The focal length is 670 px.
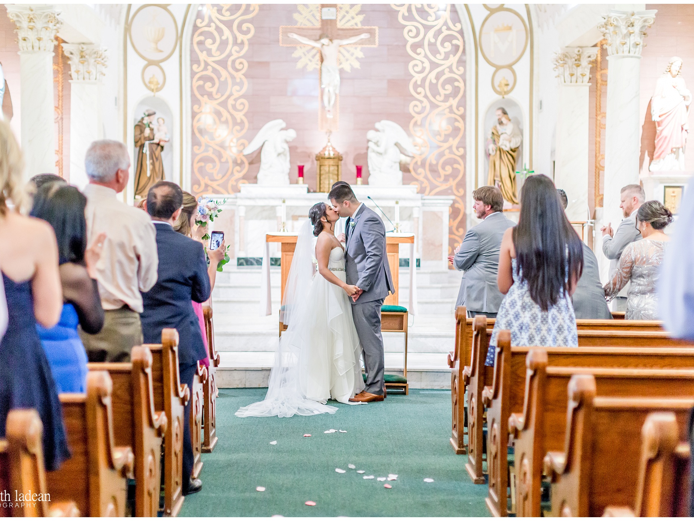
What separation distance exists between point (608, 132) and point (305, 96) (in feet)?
16.9

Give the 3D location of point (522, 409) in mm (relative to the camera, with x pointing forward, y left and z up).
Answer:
(2978, -780, -663)

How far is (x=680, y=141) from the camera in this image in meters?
9.52

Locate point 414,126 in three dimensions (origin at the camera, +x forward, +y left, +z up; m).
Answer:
(11.55, -1.16, 2.32)

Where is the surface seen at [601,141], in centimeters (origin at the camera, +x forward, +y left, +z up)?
(1059, -402, 187)

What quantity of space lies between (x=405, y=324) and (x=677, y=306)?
4.09m

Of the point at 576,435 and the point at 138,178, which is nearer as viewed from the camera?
the point at 576,435

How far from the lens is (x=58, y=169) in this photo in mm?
10160

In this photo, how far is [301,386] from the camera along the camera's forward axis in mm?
5099

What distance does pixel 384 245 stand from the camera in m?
5.10

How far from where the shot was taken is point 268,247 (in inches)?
285

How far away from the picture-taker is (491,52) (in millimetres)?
11397

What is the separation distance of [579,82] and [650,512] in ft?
31.3

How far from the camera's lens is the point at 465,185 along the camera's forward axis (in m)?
11.6

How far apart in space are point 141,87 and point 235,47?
5.65ft

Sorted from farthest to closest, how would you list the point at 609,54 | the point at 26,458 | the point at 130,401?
the point at 609,54, the point at 130,401, the point at 26,458

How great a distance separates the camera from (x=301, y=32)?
11.3 metres

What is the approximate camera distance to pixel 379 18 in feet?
37.7

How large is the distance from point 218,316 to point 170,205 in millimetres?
5505

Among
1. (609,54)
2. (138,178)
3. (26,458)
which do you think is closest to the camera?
(26,458)

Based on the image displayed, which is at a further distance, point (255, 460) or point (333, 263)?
point (333, 263)

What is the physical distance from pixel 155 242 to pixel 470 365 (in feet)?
6.09

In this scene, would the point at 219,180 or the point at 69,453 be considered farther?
the point at 219,180
